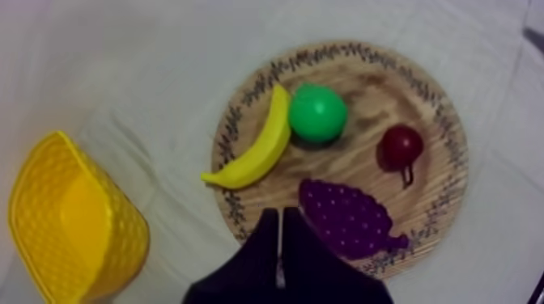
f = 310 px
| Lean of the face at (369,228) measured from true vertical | 81 degrees |
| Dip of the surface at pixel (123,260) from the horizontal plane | 81 degrees |
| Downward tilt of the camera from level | 69 degrees |
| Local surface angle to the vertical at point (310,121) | 59 degrees |
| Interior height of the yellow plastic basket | 10.8cm |
